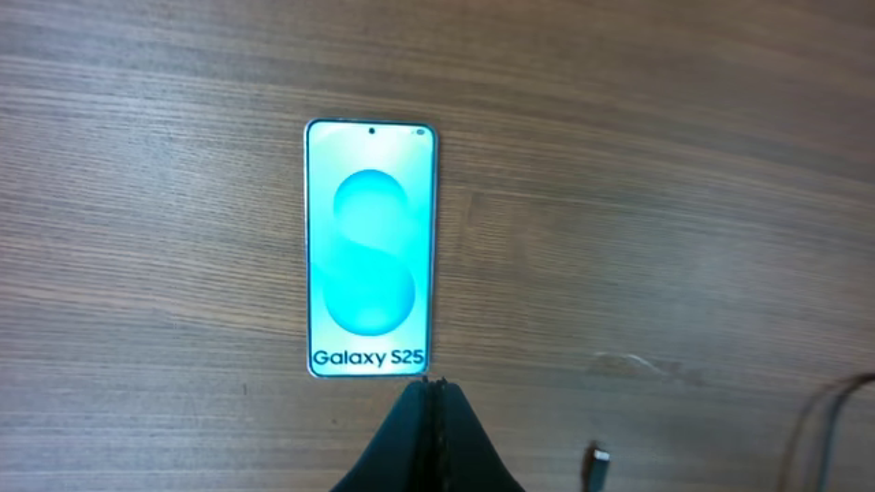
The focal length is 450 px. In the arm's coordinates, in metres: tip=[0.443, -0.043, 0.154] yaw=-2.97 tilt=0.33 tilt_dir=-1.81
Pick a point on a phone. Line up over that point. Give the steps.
Phone: at (369, 246)
Where the gripper would land: (399, 264)
Error right in the picture ≈ -0.017 m
Error up in the picture ≈ 0.010 m
Picture right, in the arm's axes = (cos(yaw), sin(yaw)) = (cos(-2.97), sin(-2.97)) = (-0.985, -0.171)
Picture up, in the arm's axes = (-sin(yaw), cos(yaw)) = (0.171, -0.985)
Move = error right × picture right + error up × picture up = -0.017 × (-0.985, -0.171) + 0.010 × (0.171, -0.985) = (0.018, -0.007) m
New position = tip + move = (0.443, -0.043) + (0.018, -0.007) = (0.461, -0.050) m
Length of the move = √(0.018² + (-0.007)²) = 0.019 m
Lined up before moving (within 0.02 m)? 0.019 < 0.02, so yes
